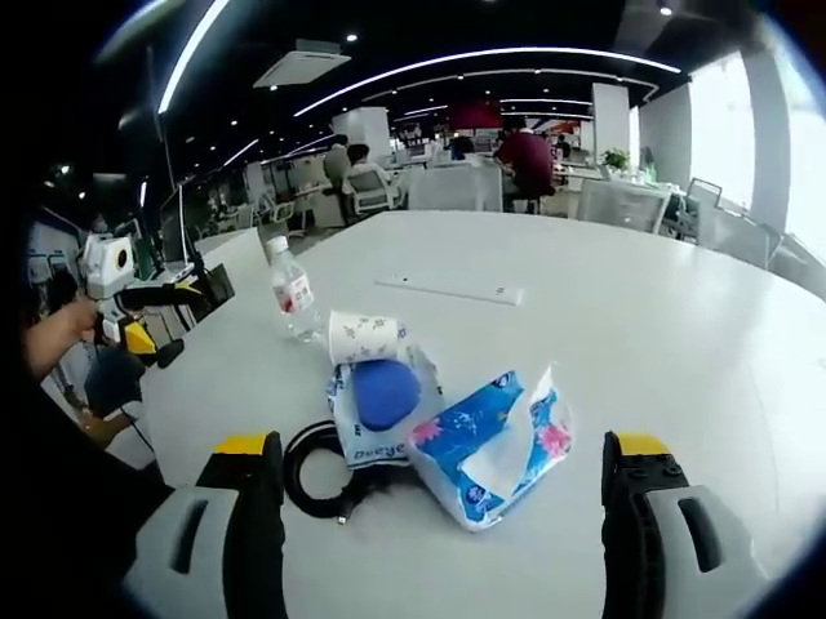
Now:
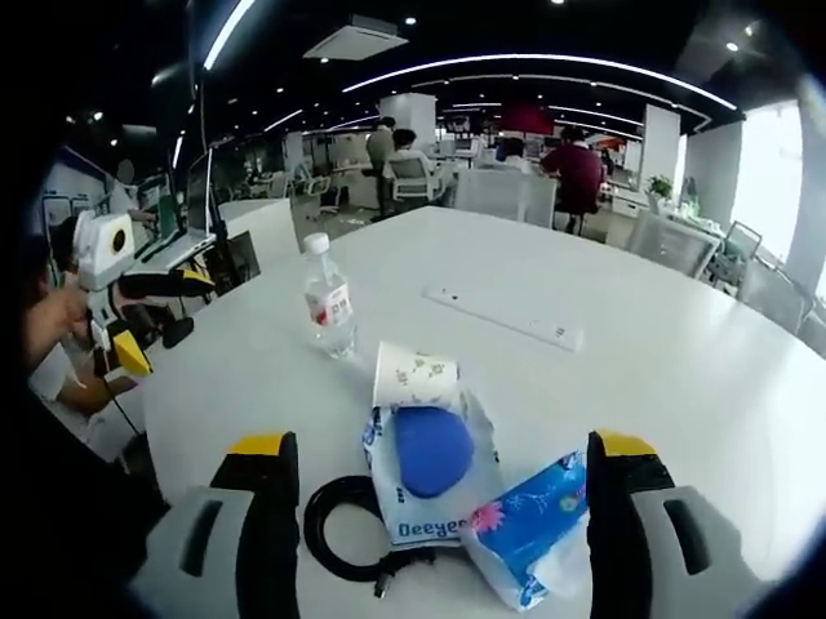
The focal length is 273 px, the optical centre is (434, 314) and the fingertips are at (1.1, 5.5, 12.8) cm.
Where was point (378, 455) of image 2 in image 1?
[340, 402]
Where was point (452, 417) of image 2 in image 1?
[401, 366]
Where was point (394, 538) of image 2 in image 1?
[350, 461]
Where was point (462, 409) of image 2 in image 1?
[409, 358]
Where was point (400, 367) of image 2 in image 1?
[348, 324]
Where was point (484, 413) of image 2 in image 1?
[427, 357]
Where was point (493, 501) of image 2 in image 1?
[432, 419]
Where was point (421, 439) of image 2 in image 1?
[374, 384]
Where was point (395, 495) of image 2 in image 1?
[353, 430]
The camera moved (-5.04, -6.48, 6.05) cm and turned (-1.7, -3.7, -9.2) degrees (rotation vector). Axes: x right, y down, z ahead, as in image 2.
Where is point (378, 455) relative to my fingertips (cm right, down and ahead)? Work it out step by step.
Same point in image 1: (340, 402)
Lens distortion: too large to triangulate
Depth: about 24.2 cm
Right of the camera: about -5.6 cm
Down from the camera: about 14.2 cm
From the fingertips = (right, down, depth) - fingertips = (-5.6, 14.2, 24.2) - (1.1, 5.5, 12.8) = (-6.7, 8.7, 11.4) cm
Is that point where the fingertips would close? no
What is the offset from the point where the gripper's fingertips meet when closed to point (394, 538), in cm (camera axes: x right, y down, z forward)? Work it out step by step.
Same point in image 1: (350, 461)
Lens distortion: too large to triangulate
Depth: about 16.3 cm
Right of the camera: about -3.3 cm
Down from the camera: about 18.2 cm
From the fingertips = (right, down, depth) - fingertips = (-3.3, 18.2, 16.3) - (1.1, 5.5, 12.8) = (-4.4, 12.7, 3.5) cm
Is that point where the fingertips would close? no
